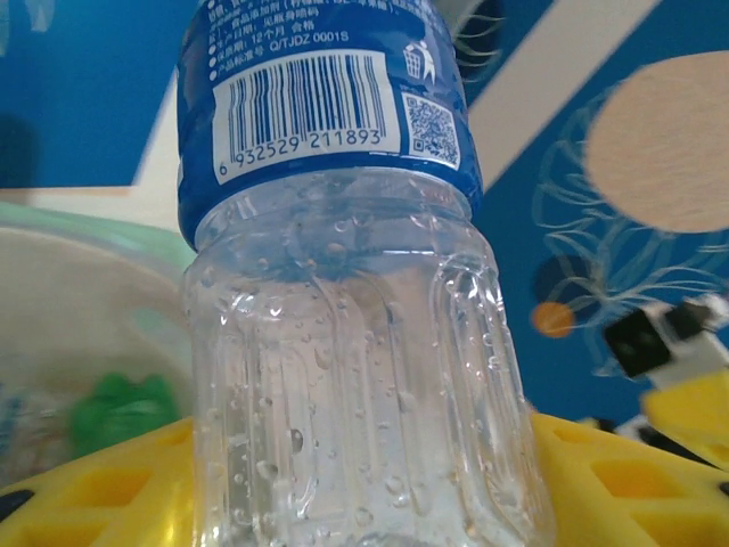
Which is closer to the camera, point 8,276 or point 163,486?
point 163,486

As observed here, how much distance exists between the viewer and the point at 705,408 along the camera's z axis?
19.3 cm

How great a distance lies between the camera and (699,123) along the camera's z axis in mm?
579

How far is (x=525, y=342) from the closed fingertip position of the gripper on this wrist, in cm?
71.5

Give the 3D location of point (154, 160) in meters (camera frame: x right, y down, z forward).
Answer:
(-0.269, -0.144, 0.568)

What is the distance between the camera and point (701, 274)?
605mm

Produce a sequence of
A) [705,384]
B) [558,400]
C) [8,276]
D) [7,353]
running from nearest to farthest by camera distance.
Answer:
1. [705,384]
2. [8,276]
3. [7,353]
4. [558,400]

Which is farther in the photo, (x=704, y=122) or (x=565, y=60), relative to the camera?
(x=565, y=60)

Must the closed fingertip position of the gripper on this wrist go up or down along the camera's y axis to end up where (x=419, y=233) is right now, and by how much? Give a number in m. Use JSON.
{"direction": "up", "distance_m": 0.042}

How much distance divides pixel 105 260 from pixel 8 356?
110mm

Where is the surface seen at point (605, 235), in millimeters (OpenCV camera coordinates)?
(357, -56, 662)

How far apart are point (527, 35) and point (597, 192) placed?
0.257 metres

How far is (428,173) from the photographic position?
8.6 centimetres

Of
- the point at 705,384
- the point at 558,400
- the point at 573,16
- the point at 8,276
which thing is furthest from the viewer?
the point at 558,400

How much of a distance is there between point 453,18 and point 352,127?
29.63 inches

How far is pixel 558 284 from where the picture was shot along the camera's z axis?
70.9cm

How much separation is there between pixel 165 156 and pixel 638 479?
619 mm

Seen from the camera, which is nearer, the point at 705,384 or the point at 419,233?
the point at 419,233

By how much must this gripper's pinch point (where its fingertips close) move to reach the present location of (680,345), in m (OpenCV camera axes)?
(0.194, 0.010, 0.181)

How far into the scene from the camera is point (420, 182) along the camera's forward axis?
0.085 meters

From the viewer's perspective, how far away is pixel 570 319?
70.8 centimetres

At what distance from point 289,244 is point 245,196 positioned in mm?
14

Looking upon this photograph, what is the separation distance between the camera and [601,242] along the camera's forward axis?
665 millimetres

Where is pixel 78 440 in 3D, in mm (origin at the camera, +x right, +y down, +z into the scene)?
(-160, 93, 247)

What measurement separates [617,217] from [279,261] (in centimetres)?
69.0

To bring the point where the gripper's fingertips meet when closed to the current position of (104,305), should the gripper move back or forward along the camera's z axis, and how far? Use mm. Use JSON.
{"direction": "forward", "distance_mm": 200}

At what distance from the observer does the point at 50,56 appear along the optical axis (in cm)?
39.9
